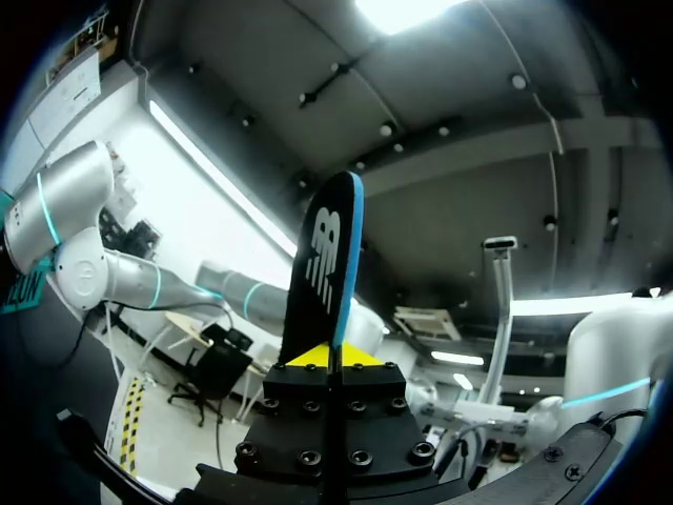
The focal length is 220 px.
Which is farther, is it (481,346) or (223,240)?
(481,346)

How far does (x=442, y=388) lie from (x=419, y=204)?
16.481ft

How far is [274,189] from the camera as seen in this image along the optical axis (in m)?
2.965

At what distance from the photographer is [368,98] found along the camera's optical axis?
5.748ft

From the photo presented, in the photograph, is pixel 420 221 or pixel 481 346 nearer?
pixel 420 221

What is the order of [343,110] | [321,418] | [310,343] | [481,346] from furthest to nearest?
[481,346] → [343,110] → [310,343] → [321,418]

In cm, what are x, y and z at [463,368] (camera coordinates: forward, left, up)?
(453.9, -319.3, -281.6)

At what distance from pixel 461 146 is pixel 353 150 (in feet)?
4.262

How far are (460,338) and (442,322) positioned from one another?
1.948 feet

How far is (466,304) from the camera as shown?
3209mm

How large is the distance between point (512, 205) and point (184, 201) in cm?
402.8

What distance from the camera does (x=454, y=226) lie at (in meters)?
2.479

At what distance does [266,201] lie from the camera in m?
2.882

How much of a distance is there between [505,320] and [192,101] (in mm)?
3908

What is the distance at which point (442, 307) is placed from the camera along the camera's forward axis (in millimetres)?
3821

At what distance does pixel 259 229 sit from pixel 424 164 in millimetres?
2440

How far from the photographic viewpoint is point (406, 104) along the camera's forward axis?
164.8 centimetres

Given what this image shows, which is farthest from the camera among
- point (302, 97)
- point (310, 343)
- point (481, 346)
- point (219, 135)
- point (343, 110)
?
point (481, 346)

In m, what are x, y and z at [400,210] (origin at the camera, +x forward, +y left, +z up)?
(2.770, -0.801, 0.624)

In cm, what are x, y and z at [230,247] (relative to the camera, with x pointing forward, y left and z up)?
(283.0, 149.5, 15.5)

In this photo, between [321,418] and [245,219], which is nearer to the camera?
[321,418]

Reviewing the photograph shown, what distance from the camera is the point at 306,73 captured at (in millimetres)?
1720

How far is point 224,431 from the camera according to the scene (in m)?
1.523
